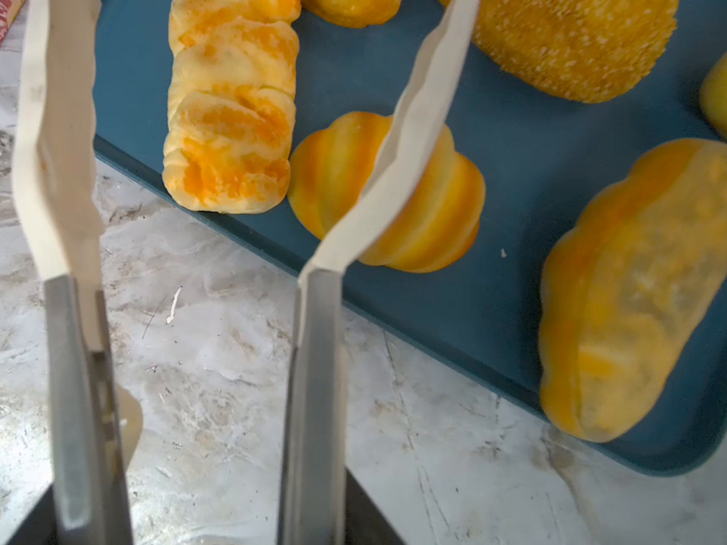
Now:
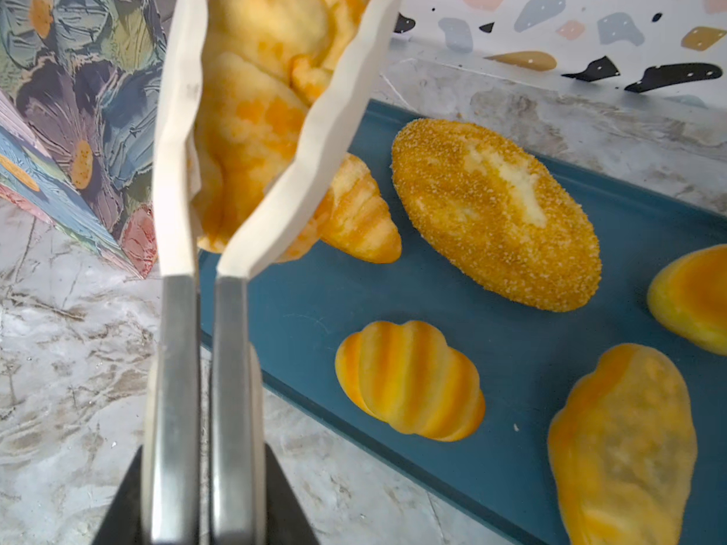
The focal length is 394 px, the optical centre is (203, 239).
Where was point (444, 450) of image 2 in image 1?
[412, 281]
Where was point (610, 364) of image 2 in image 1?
[657, 166]
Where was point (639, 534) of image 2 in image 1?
[635, 369]
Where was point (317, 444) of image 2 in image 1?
[252, 283]
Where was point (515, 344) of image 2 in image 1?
[521, 149]
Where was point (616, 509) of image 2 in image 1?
[619, 343]
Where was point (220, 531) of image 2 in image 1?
moved
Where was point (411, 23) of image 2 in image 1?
out of view
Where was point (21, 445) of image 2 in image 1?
out of view
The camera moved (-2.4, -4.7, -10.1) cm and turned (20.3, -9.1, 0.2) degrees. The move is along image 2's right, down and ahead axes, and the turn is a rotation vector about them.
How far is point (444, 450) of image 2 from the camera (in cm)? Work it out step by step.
In image 1: (412, 281)
Lens distortion: small, but non-square pixels can throw off triangulation
Estimated depth ≈ 26.9 cm
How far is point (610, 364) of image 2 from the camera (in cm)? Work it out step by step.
In image 1: (657, 166)
Lens distortion: small, but non-square pixels can throw off triangulation
Estimated depth ≈ 24.1 cm
